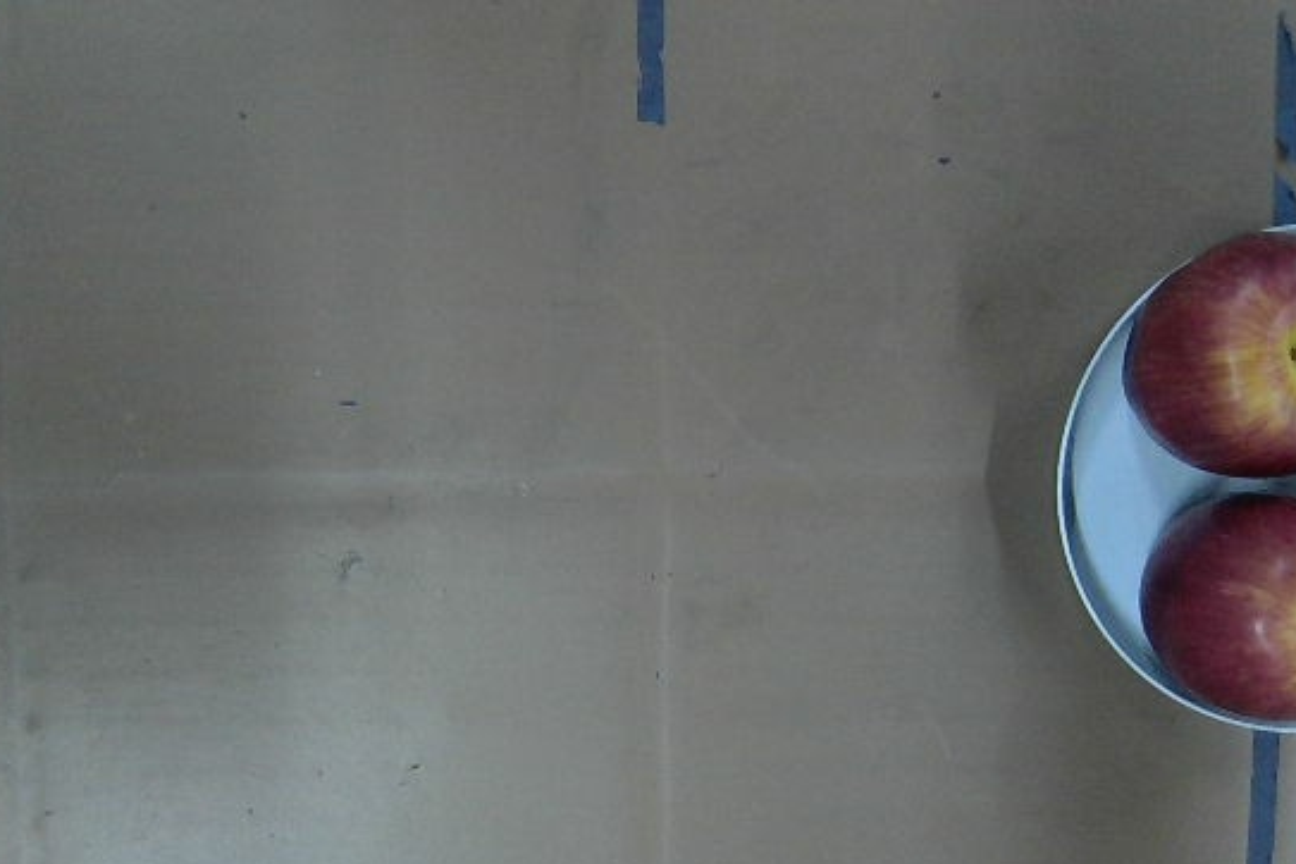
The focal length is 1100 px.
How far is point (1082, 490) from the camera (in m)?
0.408
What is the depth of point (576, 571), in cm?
41.9
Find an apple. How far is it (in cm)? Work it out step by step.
Location: (1235, 356)
Opposite edges: (1233, 239), (1233, 476)
Size in the image = 476 - 239 = 237 px
Physical size ~ 7.6 cm
Distance = focal length * physical size / size in the image = 1100 * 7.6 / 237 = 35.3 cm
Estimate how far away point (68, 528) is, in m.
0.419
